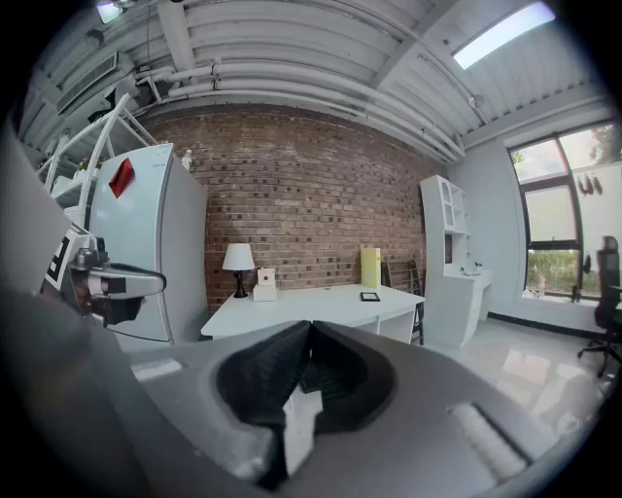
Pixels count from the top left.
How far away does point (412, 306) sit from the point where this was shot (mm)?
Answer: 752 mm or so.
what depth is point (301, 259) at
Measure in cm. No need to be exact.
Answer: Roughly 119 cm.
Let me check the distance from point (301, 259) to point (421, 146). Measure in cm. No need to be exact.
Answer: 240 cm
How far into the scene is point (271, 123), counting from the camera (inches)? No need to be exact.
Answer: Point (271, 123) sits about 44 in away.
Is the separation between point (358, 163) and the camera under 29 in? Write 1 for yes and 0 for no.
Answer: 0
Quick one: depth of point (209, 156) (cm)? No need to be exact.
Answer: Roughly 97 cm from the viewpoint.
